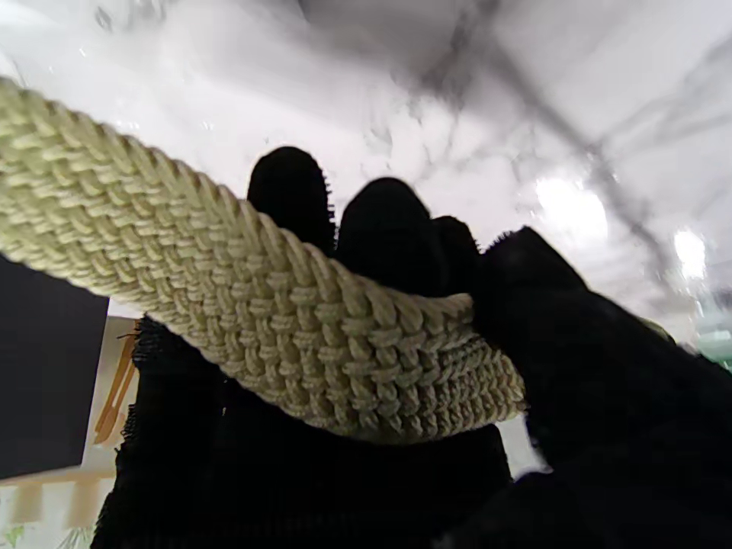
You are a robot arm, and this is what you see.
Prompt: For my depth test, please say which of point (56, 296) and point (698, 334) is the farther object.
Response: point (698, 334)

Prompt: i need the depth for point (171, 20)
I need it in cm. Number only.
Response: 12.9

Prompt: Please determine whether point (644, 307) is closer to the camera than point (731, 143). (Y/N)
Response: N

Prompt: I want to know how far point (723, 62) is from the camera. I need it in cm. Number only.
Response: 15.4

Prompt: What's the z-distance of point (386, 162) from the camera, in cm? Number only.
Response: 20.5

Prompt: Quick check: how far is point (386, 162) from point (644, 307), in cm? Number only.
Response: 44.0

